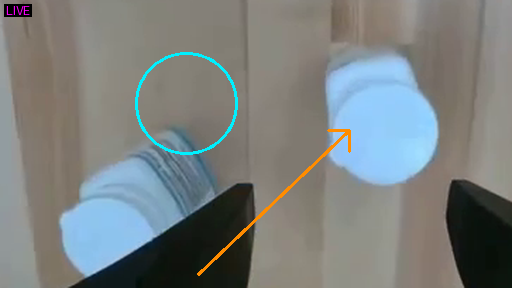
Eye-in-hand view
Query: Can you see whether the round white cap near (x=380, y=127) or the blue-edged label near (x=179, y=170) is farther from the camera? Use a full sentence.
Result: From the camera's viewpoint, the farther of the round white cap near (x=380, y=127) and the blue-edged label near (x=179, y=170) is the blue-edged label.
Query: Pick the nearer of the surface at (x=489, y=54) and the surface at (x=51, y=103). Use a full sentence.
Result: Between the surface at (x=489, y=54) and the surface at (x=51, y=103), the one more in the foreground is the surface at (x=489, y=54).
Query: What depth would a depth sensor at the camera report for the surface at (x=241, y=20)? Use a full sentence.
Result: Seen from the camera, the surface at (x=241, y=20) lies at a depth of 0.24 m.
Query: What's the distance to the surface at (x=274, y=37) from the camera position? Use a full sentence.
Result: The surface at (x=274, y=37) sits 0.24 m from the camera.
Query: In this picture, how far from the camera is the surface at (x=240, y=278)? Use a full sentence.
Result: The surface at (x=240, y=278) appears at a camera distance of 0.09 m.
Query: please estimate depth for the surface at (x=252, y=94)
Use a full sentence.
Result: From the viewpoint of this photo, the surface at (x=252, y=94) is 0.25 m away.
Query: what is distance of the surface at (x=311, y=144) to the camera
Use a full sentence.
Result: In camera coordinates, the surface at (x=311, y=144) has a depth of 0.25 m.
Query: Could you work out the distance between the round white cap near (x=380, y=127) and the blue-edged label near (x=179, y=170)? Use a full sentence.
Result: The straight-line distance between the round white cap near (x=380, y=127) and the blue-edged label near (x=179, y=170) is 0.11 m.
